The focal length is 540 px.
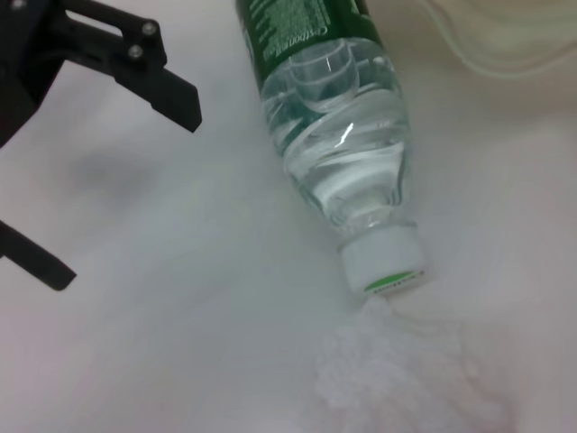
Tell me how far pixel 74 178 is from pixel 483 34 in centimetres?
21.7

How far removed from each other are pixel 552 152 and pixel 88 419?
0.772ft

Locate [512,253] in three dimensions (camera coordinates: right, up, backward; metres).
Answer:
(0.092, -0.015, -0.232)

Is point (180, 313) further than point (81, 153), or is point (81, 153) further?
point (81, 153)

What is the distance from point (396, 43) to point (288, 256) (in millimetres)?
121

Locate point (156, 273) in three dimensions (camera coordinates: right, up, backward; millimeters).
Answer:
(-65, -27, -259)

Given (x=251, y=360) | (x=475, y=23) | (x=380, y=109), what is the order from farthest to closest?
(x=475, y=23), (x=251, y=360), (x=380, y=109)

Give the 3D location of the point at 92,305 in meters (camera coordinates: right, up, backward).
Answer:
(-0.096, -0.042, -0.260)

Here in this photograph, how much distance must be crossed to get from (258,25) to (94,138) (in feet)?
0.386

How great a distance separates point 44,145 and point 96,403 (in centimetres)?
14.0

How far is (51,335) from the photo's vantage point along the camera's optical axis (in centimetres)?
25.9

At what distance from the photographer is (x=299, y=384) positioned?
230 millimetres

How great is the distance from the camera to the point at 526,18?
0.266 m

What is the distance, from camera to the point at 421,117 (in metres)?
0.261

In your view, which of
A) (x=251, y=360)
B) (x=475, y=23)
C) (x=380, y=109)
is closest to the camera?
(x=380, y=109)

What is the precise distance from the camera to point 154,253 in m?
0.263

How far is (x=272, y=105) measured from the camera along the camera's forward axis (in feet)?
0.719

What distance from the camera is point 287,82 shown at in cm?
21.5

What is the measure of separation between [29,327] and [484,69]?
0.247m

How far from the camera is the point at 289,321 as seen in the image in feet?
0.786

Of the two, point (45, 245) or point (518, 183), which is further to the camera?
point (45, 245)

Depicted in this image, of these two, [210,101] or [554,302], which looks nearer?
[554,302]

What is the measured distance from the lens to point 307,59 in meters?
0.213
